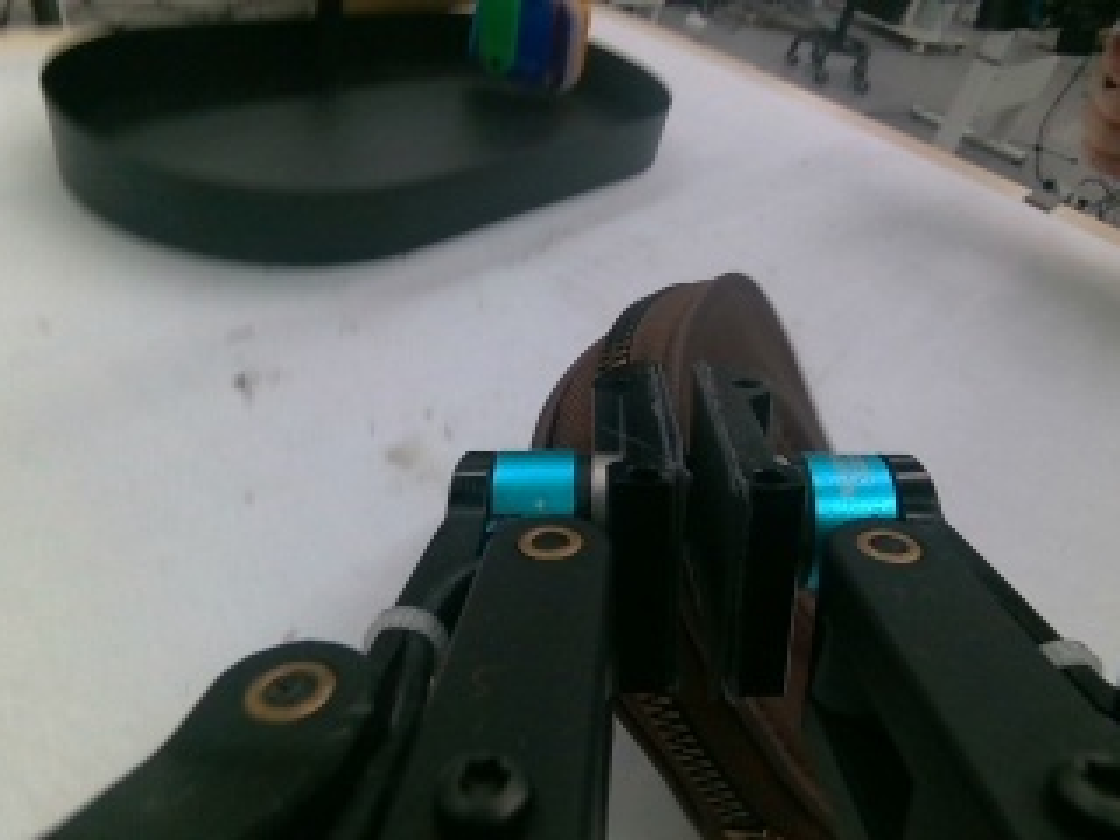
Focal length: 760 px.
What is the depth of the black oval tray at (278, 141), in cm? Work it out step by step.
True size ≈ 24.8 cm
Opposite edges: (57, 153), (662, 124)
Apparent size = √((662 - 57)² + (153 - 124)²) = 606 px
Distance from the camera = focal length × true size / apparent size = 760 × 24.8 / 606 = 31.1 cm
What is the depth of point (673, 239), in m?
0.342
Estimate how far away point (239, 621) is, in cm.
16.1
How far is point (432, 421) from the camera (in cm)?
21.9
